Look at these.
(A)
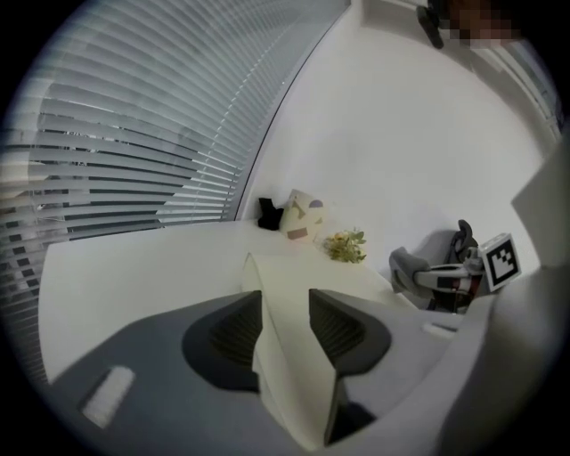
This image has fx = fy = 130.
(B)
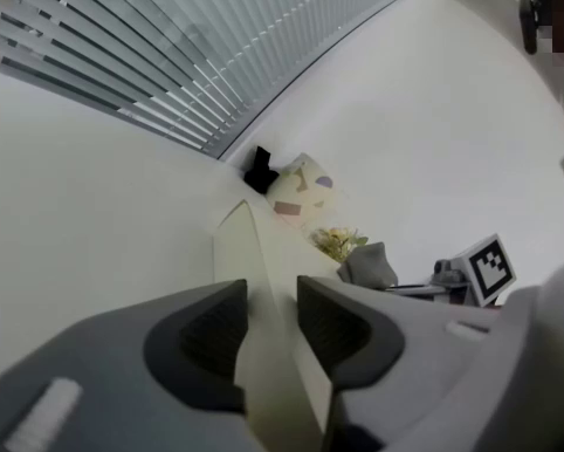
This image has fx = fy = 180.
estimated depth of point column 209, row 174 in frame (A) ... 33.8 centimeters
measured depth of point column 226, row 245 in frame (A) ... 30.2 centimeters
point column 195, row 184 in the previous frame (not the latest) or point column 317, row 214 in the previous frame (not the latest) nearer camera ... point column 195, row 184 in the previous frame (not the latest)
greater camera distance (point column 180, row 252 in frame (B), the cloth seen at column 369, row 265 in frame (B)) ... the cloth seen at column 369, row 265 in frame (B)
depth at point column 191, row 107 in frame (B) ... 27.7 centimeters
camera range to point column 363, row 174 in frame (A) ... 56.6 centimeters
